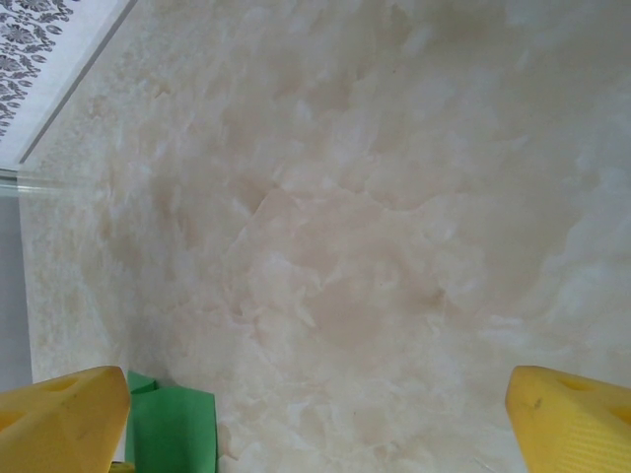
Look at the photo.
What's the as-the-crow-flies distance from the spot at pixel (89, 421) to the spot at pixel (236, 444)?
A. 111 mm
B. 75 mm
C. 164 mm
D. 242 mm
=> D
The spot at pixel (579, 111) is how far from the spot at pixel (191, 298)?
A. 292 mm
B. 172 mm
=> A
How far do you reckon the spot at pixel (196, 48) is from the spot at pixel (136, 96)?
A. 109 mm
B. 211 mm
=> A
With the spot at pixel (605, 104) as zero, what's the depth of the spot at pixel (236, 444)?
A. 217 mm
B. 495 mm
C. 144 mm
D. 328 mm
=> C
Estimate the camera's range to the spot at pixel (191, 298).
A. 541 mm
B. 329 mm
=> B
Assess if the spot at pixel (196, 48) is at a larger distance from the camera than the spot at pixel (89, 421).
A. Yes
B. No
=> A
